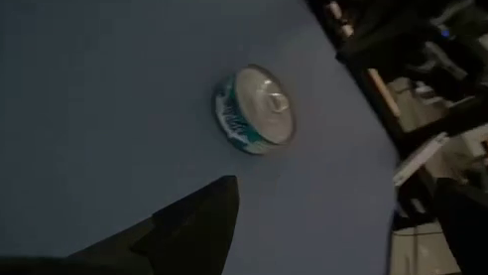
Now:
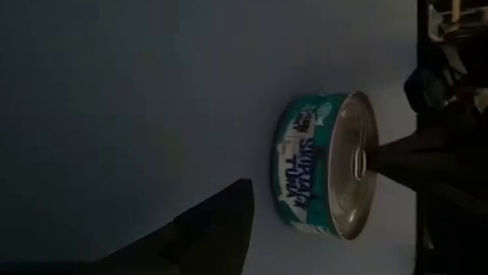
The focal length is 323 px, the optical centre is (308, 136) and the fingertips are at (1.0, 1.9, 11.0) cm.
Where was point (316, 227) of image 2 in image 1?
[257, 143]
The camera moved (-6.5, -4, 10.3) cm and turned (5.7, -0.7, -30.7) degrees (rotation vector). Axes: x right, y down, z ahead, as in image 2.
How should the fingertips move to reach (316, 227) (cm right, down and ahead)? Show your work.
Match in image 1: (257, 143)
Lens distortion: small
Corrected for the turn = (257, 143) rotated by (-5.7, 0.7, 30.7) degrees = (256, 148)
Parallax in y = 148 - 227 = -79 px
Pixels from centre = 148 - 136 = 12 px
Depth = (focal length * move down - pixels from centre * move ahead) / parallax = (323 * (-4) - 12 * 10.3) / (-79) = (-1292 - 123.6) / (-79) = -1415.6 / (-79) = 17.9 cm
Right of the camera = (x - centre x) * depth / focal length = (316 - 308) * 17.9 / 323 = 0.4 cm
Down from the camera = (y - centre y) * depth / focal length = (227 - 136) * 17.9 / 323 = 5.0 cm
Offset = (right, down, depth) - fingertips = (0.4, 5.0, 17.9) - (1.0, 1.9, 11.0) = (-0.6, 3.1, 6.9) cm
Is that point where the fingertips would close? no
